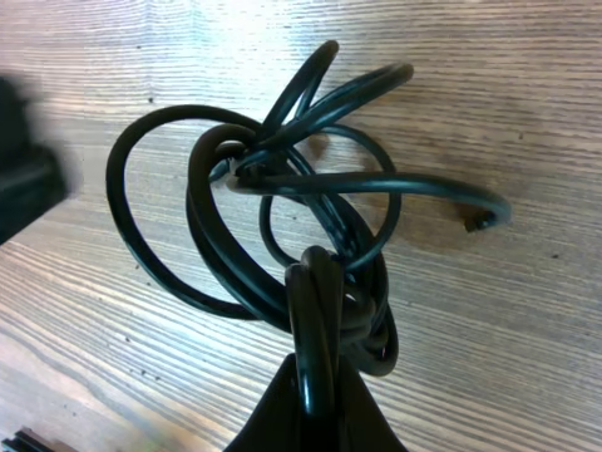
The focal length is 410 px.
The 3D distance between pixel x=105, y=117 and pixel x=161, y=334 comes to 16.7 cm.
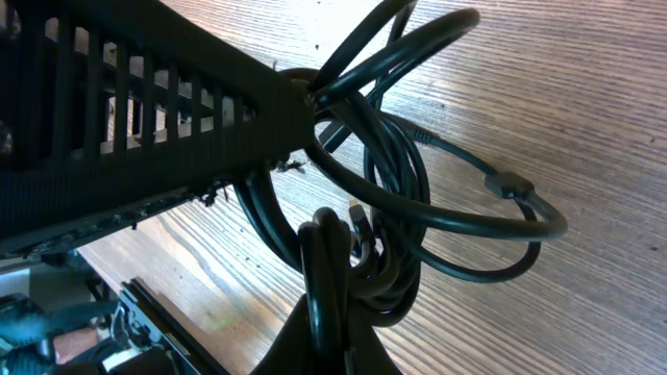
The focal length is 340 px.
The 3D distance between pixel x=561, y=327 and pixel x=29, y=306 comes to 273.3 cm.
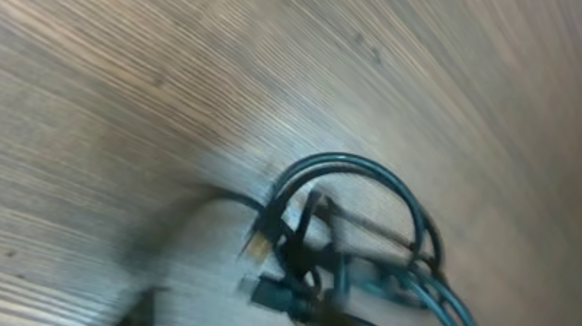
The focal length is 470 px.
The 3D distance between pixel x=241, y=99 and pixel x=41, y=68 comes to 12.0 cm.
